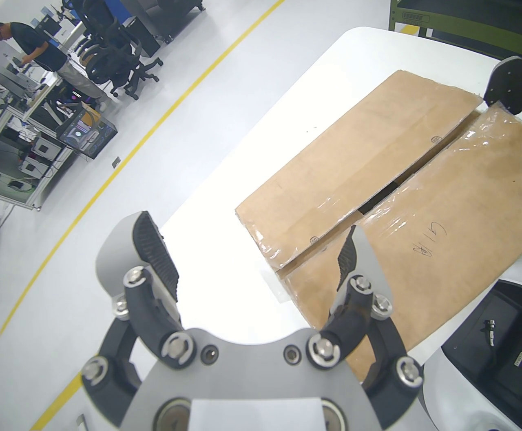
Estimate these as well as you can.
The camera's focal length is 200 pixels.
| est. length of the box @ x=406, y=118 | 31 centimetres |
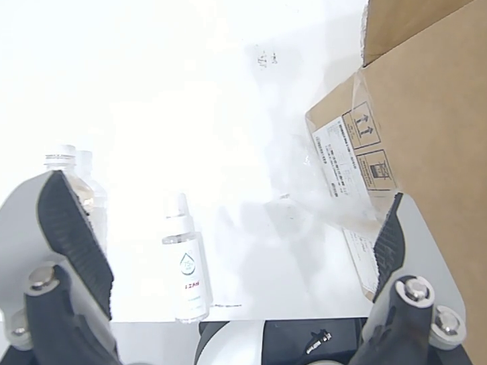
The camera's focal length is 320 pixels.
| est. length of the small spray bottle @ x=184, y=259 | 14 centimetres |
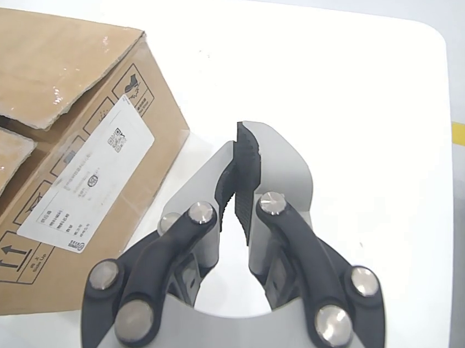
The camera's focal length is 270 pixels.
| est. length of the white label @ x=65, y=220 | 12 centimetres |
